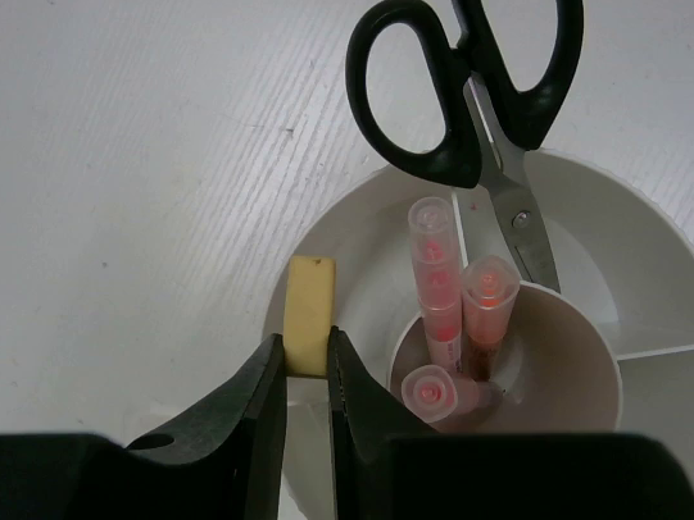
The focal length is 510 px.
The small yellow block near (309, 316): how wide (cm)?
1.4 centimeters.
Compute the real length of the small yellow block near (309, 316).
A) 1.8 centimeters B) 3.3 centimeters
B
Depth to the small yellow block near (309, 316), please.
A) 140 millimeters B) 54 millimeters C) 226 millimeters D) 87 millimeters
A
